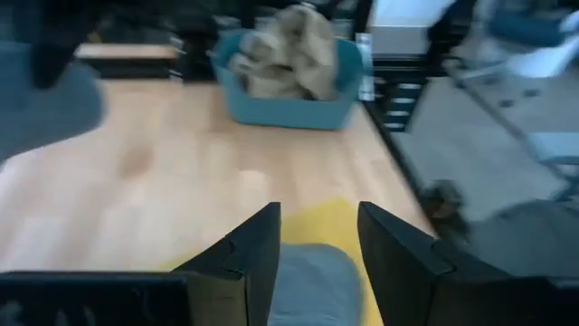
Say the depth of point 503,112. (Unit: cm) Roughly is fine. 231 cm
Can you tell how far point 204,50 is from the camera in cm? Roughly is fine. 65 cm
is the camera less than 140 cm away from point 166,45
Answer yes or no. yes
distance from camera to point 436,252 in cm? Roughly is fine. 7 cm
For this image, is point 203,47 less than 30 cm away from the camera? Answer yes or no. no
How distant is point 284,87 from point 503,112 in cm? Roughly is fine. 248 cm
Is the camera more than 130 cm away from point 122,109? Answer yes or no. no
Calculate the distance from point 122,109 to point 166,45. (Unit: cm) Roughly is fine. 29 cm
